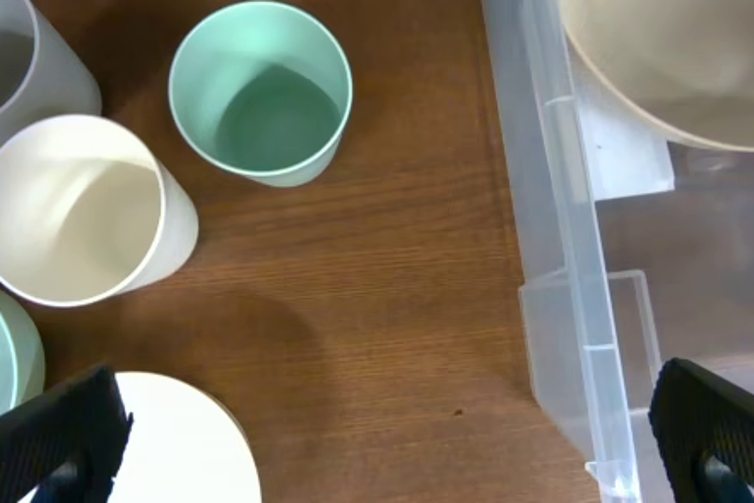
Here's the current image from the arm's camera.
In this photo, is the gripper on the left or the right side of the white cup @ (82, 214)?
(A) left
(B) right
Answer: B
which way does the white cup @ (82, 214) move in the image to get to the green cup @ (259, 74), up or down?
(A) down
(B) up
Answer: B
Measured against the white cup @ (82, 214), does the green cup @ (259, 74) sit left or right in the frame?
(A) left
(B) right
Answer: B
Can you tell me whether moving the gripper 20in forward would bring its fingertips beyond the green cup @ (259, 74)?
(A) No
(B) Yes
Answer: B
